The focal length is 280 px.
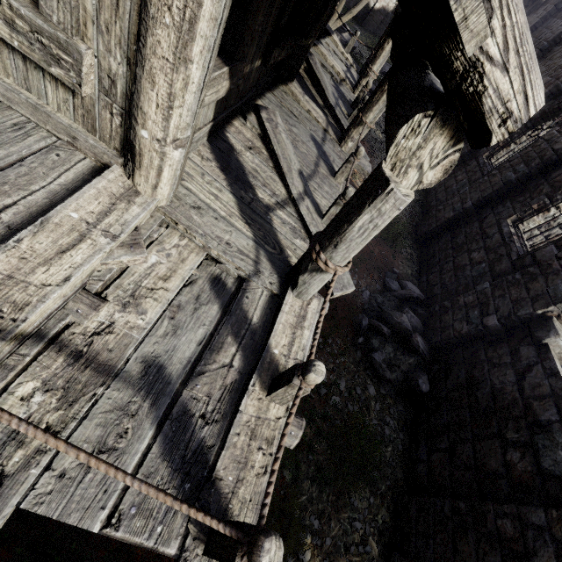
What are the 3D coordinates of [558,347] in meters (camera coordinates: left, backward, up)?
(-5.41, -5.47, -1.29)

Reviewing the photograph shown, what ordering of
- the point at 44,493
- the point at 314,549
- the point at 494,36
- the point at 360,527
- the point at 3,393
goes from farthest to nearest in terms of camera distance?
the point at 360,527, the point at 314,549, the point at 3,393, the point at 44,493, the point at 494,36

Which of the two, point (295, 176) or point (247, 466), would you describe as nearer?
point (247, 466)

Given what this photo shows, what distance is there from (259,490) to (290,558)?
3033 millimetres

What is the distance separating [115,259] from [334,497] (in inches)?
207

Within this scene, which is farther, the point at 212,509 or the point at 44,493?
the point at 212,509

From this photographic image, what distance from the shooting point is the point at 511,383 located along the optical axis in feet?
18.1

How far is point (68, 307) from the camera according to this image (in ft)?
7.23

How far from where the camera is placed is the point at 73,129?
8.25 ft

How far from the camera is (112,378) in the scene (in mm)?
2219

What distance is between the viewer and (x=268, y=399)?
8.72 ft

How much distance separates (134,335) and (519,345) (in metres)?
7.17

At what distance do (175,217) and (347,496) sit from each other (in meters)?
5.51

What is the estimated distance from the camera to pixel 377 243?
376 inches

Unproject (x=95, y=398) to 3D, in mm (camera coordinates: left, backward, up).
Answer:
(1386, -2098, -875)

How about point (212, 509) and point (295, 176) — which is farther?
point (295, 176)

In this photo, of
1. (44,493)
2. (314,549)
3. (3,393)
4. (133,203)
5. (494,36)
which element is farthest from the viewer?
(314,549)

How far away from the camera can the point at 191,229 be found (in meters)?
3.02

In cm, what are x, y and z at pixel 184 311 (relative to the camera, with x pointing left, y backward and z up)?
(95, -279, -30)

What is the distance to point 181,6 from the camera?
1653 mm

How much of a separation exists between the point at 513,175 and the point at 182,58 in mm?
10881

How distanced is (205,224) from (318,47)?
344 inches

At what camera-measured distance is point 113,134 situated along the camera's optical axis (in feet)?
8.27
